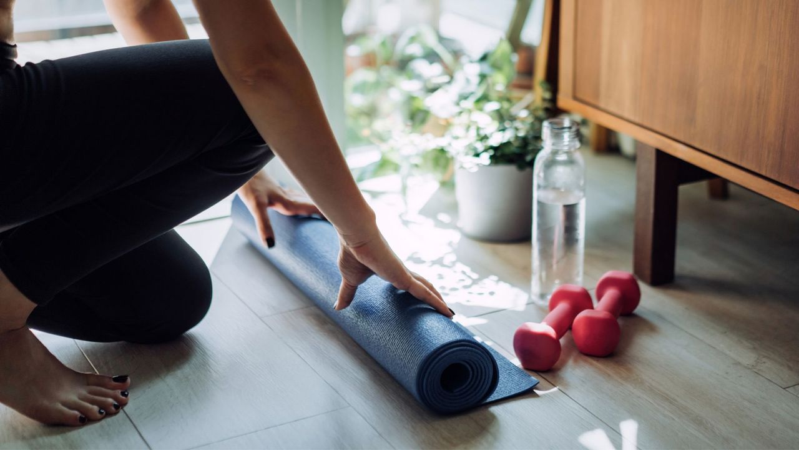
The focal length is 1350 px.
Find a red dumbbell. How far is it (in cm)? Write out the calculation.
Location: (605, 314)
Endpoints: (584, 353), (629, 273)
Size in the image = sqrt((629 - 584)^2 + (353 - 273)^2) = 92 px
Actual size ≈ 12.2 cm
Depth = focal length * actual size / size in the image = 1350 * 12.2 / 92 = 179.0 cm
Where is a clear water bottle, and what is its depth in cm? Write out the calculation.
Location: (558, 210)
Endpoints: (547, 299), (562, 119)
Size in the image = sqrt((562 - 547)^2 + (299 - 119)^2) = 181 px
Actual size ≈ 26.5 cm
Depth = focal length * actual size / size in the image = 1350 * 26.5 / 181 = 197.7 cm
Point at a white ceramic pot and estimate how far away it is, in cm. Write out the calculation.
Location: (494, 202)
Endpoints: (455, 173), (530, 227)
Size in the image = sqrt((530 - 455)^2 + (227 - 173)^2) = 92 px
Actual size ≈ 14.7 cm
Depth = focal length * actual size / size in the image = 1350 * 14.7 / 92 = 215.7 cm
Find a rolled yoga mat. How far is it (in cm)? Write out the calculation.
Location: (390, 321)
Endpoints: (234, 208), (502, 398)
Size in the image = sqrt((502 - 234)^2 + (398 - 208)^2) = 329 px
Actual size ≈ 41.5 cm
Depth = focal length * actual size / size in the image = 1350 * 41.5 / 329 = 170.3 cm
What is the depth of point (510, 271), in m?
2.068
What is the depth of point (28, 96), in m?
1.513
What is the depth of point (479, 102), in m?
2.293
